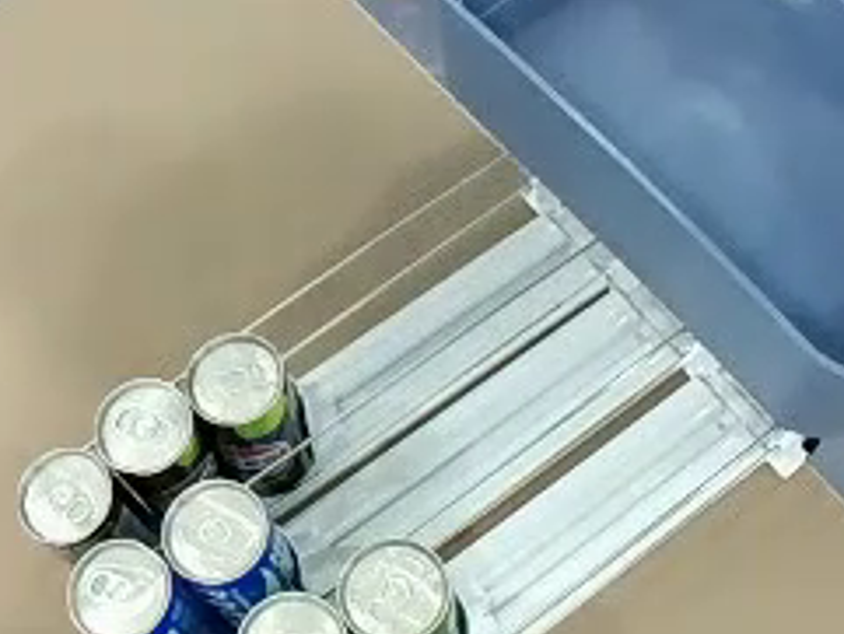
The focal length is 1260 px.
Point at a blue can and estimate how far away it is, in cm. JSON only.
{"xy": [225, 544], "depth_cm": 57.9}
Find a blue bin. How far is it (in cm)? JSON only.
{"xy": [793, 96], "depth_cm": 59.2}
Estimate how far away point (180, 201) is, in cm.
83.5
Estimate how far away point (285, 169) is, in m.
0.838
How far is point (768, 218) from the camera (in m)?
0.574
